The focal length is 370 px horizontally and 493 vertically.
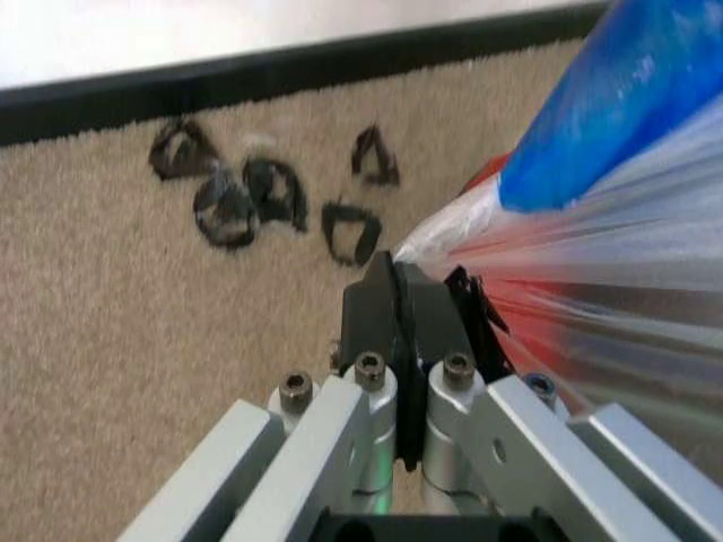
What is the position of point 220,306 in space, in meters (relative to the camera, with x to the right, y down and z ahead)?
(-0.134, 0.024, 0.355)

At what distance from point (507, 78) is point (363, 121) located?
0.22 m

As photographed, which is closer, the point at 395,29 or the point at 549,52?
the point at 395,29

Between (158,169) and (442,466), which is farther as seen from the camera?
(158,169)

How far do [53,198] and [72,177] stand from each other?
0.071ft

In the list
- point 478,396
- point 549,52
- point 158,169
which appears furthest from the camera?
point 549,52

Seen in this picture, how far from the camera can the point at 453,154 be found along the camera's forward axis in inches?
18.05

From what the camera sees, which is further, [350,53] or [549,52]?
[549,52]

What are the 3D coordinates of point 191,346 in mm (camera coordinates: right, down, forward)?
(-156, 51, 340)

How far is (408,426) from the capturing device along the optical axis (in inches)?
3.86

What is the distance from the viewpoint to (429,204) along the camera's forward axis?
1.422ft

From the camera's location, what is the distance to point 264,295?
0.37 meters

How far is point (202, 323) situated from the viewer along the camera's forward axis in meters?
0.35

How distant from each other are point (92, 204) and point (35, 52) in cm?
10.2

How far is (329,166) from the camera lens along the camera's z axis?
41.7 centimetres

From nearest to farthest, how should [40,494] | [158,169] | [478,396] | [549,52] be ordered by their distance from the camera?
[478,396] < [40,494] < [158,169] < [549,52]

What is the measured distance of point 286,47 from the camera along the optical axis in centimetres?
37.6

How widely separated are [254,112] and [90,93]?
0.15 meters

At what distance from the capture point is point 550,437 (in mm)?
67

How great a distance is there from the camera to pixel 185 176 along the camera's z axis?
0.38 meters

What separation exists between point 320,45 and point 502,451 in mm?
383

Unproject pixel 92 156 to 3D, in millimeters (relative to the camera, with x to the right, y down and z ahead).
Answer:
(-268, -88, 363)

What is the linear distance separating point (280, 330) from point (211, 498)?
305 mm
